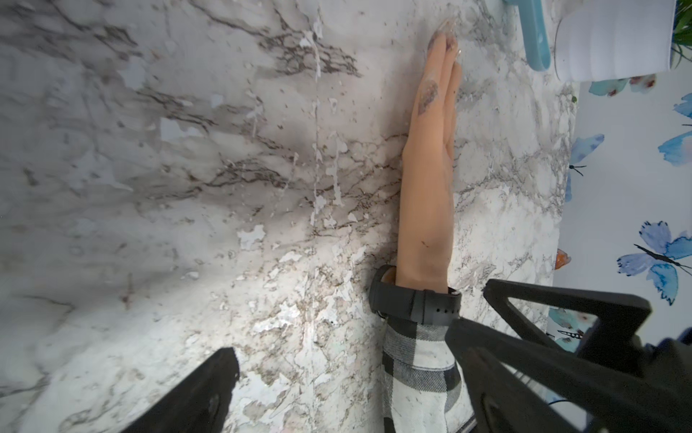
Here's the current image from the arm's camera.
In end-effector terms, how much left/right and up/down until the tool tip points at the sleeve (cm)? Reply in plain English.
5.0 cm to the right and 7.8 cm down, then it's aligned.
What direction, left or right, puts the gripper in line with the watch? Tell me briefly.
I'd say right.
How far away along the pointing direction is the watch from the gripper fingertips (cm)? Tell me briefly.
The watch: 5.9 cm.
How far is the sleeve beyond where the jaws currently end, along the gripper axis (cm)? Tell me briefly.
4.1 cm or so.
